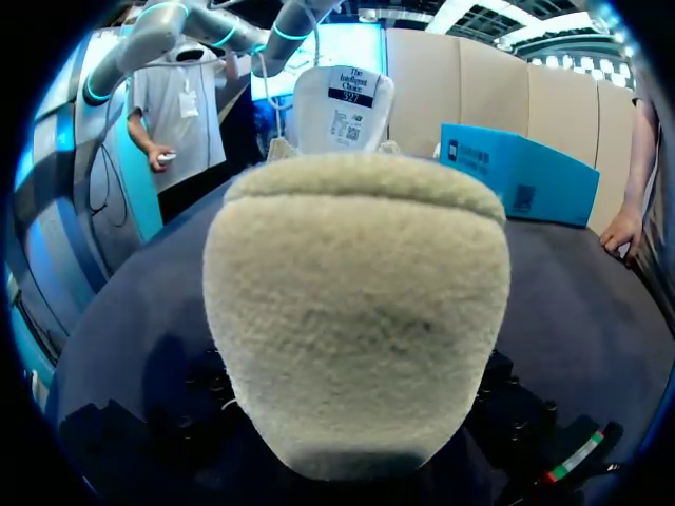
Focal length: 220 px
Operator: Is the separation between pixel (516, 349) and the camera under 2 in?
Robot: Nope.
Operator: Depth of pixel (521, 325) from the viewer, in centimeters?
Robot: 13.7 cm.
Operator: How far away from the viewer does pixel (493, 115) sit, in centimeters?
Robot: 138.9 cm.
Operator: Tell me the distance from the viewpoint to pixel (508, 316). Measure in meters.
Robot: 0.146 m.
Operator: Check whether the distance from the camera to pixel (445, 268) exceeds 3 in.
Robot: Nope.
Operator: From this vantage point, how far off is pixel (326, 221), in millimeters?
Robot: 38 mm.
